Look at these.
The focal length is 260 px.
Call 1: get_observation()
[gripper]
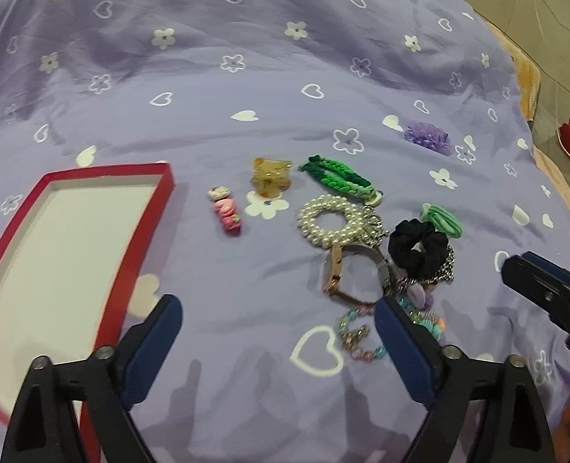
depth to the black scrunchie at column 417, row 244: 0.21 m
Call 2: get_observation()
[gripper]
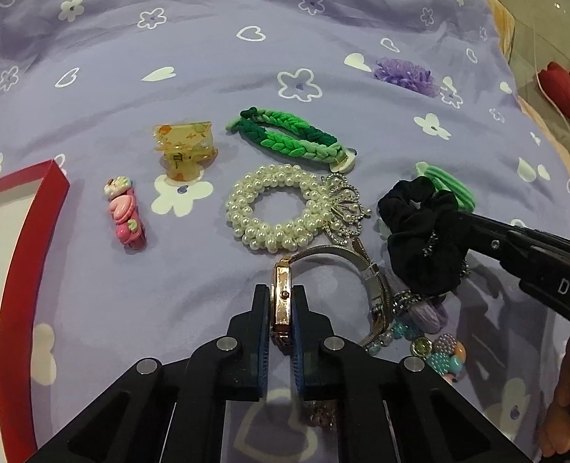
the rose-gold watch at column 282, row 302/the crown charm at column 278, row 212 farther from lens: the crown charm
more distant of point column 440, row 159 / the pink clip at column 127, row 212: point column 440, row 159
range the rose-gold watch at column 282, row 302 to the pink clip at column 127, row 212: 0.11 m
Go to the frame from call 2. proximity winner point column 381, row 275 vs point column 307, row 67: point column 381, row 275
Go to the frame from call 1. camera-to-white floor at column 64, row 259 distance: 0.19 m
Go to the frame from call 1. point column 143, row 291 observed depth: 0.18 m
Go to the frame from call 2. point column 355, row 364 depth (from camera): 0.07 m
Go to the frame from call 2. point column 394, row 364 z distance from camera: 0.07 m
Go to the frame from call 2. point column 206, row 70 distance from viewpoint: 0.22 m
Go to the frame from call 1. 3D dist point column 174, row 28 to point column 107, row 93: 0.17 m
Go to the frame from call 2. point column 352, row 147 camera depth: 0.19 m
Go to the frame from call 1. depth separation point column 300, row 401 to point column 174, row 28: 0.19 m
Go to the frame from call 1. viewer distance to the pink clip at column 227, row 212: 0.23 m
